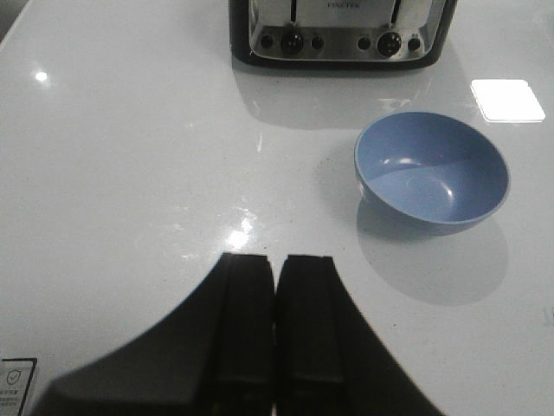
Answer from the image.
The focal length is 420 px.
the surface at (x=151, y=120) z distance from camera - 481 mm
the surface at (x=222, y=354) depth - 77 mm
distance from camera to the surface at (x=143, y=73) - 534 mm
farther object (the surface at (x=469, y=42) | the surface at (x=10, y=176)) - The surface at (x=469, y=42)
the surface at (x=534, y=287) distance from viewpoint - 365 mm
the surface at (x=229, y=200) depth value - 414 mm
